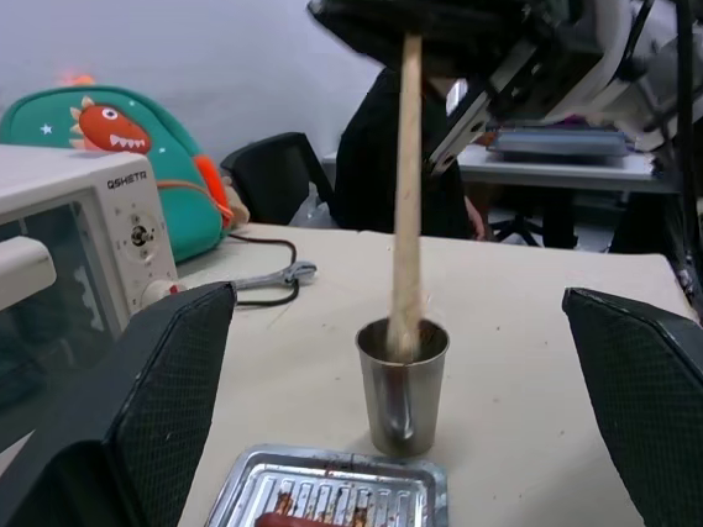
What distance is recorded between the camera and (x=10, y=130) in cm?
55.7

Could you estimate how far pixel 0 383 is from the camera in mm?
314

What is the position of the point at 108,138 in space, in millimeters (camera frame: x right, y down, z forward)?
(-301, -154, 602)

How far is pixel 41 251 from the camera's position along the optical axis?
0.25m

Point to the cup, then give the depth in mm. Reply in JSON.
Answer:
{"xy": [402, 380], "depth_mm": 301}

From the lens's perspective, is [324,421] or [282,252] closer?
[324,421]

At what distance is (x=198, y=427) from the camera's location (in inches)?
3.15

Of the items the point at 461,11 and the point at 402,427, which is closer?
the point at 461,11

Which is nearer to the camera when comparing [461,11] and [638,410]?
[638,410]

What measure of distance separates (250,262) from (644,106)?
0.53 meters

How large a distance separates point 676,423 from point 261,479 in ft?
0.96

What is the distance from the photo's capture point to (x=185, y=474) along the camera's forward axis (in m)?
0.07

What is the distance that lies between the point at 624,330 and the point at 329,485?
268 mm

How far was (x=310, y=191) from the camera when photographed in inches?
41.25

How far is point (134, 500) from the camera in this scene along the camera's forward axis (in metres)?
0.06

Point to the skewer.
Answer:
(404, 196)

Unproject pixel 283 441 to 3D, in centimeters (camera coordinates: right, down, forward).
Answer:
(-5.0, 13.0, 35.0)

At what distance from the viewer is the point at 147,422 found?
0.06m

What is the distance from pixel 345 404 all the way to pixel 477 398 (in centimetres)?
10.7
